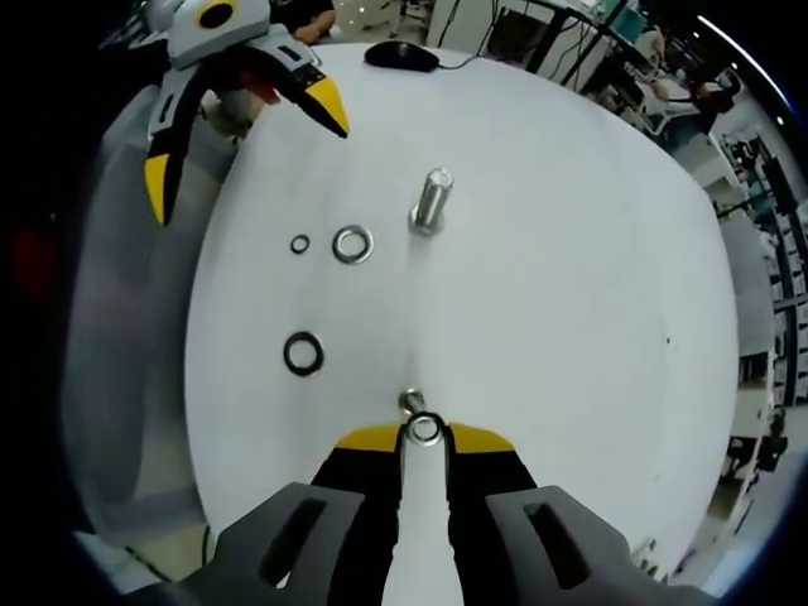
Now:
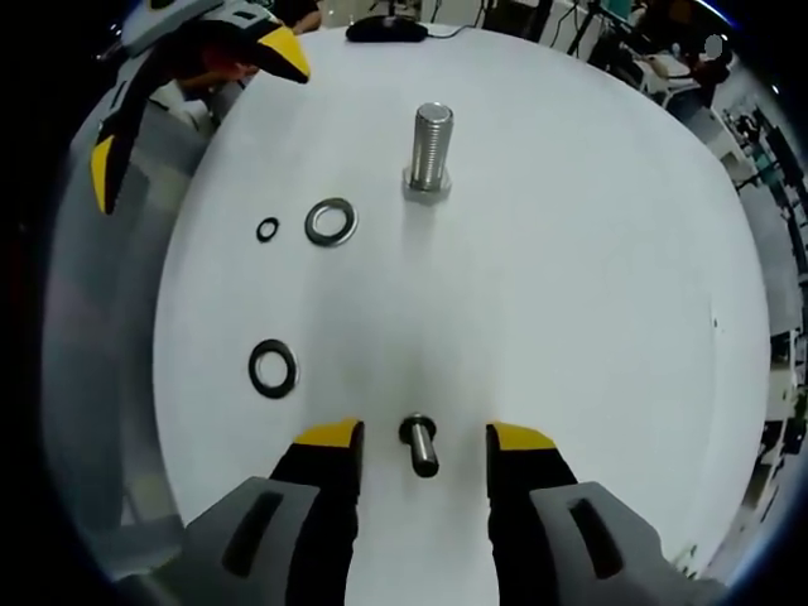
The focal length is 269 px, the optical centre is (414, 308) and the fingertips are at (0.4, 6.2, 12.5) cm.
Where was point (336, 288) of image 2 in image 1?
[355, 298]
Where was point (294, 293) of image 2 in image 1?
[322, 297]
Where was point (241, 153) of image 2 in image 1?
[272, 172]
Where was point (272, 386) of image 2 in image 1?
[302, 367]
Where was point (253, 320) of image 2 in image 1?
[288, 315]
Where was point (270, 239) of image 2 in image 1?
[302, 253]
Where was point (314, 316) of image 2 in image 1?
[338, 316]
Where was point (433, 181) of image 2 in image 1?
[433, 222]
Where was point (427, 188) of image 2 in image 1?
[428, 226]
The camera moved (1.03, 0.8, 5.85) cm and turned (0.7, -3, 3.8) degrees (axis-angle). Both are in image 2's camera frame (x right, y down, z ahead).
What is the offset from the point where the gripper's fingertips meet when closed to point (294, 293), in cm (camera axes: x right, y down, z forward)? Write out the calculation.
Same point in image 1: (322, 297)
Lens distortion: too large to triangulate
Depth ≈ 15.1 cm
Right of the camera ≈ -7.2 cm
Down from the camera ≈ -0.9 cm
Offset = (right, down, depth) - fingertips = (-7.2, -0.9, 15.1) - (0.4, 6.2, 12.5) = (-7.6, -7.1, 2.6) cm
Would closing now pinch that exact spot? no
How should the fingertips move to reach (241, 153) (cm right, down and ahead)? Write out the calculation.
Same point in image 1: (272, 172)
Lens distortion: too large to triangulate
Depth ≈ 17.2 cm
Right of the camera ≈ -15.3 cm
Down from the camera ≈ -13.8 cm
Offset = (right, down, depth) - fingertips = (-15.3, -13.8, 17.2) - (0.4, 6.2, 12.5) = (-15.7, -20.0, 4.7) cm
Would closing now pinch that exact spot? no
